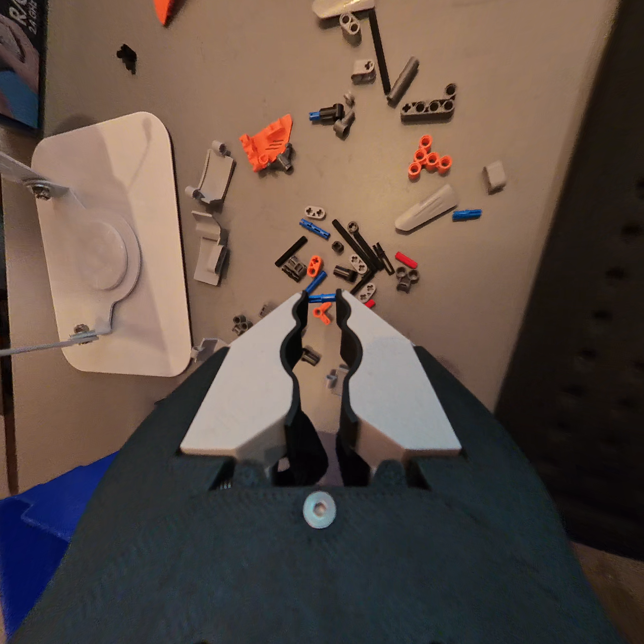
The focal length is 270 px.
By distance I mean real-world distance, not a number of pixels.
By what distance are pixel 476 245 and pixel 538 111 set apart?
3.09 inches

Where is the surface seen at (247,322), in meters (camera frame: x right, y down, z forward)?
(-0.061, 0.000, 0.220)

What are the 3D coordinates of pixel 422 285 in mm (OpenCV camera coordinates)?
(69, -25, 185)

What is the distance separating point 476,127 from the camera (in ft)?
0.539

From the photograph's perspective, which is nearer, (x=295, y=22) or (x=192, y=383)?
(x=192, y=383)

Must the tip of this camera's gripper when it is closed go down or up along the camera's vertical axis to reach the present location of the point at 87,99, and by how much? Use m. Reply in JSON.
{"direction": "up", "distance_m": 0.182}

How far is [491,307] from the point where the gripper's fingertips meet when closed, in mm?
112

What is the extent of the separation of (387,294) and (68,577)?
0.183 meters

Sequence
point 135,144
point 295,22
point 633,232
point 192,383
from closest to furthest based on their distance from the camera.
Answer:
point 192,383
point 633,232
point 295,22
point 135,144

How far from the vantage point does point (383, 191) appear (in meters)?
0.184

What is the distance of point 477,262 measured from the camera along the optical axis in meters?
0.174

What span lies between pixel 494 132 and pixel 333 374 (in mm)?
188

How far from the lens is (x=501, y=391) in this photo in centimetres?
17.8

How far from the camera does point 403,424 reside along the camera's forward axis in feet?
0.225

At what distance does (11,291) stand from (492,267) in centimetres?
47.4

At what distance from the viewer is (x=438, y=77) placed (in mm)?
166

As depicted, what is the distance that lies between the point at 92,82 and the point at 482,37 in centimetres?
30.7

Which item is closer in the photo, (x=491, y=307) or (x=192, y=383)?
(x=192, y=383)

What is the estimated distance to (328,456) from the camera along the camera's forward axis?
222 mm

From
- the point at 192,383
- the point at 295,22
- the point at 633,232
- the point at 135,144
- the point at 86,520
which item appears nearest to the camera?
the point at 86,520

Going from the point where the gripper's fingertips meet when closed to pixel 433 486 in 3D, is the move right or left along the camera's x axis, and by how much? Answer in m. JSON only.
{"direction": "right", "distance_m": 0.023}

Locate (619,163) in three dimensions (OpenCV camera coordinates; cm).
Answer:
(14.8, -7.9, 13.5)

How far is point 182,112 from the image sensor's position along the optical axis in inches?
8.51

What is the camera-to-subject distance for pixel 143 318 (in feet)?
0.825

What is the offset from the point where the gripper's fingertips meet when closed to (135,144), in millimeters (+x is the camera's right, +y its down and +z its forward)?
(-158, -135, 77)

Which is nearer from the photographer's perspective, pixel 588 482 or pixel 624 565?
pixel 588 482
